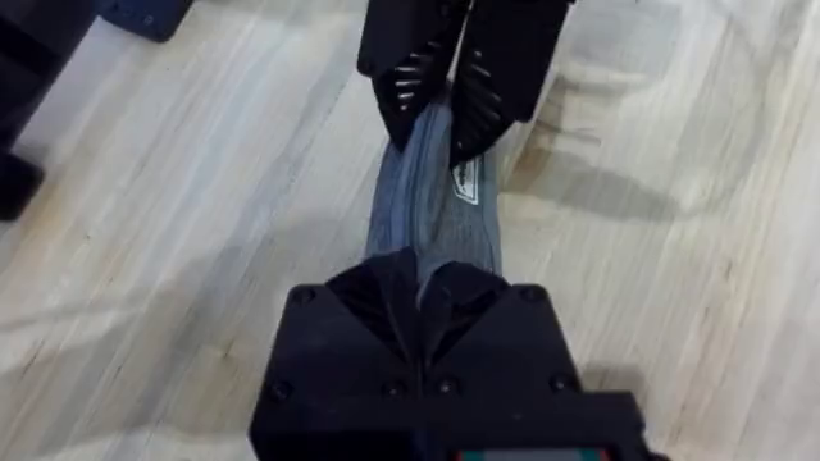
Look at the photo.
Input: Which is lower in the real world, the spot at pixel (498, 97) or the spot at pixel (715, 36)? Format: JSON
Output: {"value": "spot at pixel (715, 36)"}
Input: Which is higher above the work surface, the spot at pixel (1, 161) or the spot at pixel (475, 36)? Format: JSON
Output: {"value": "spot at pixel (475, 36)"}
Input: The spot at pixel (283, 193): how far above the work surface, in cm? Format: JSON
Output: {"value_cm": 0.0}
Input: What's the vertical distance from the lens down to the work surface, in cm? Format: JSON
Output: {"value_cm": 30.9}
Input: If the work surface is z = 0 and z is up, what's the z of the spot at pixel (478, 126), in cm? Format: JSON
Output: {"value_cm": 9.7}
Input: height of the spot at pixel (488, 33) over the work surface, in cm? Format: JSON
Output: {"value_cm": 13.0}
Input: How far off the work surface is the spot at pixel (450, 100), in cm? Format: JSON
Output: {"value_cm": 8.9}
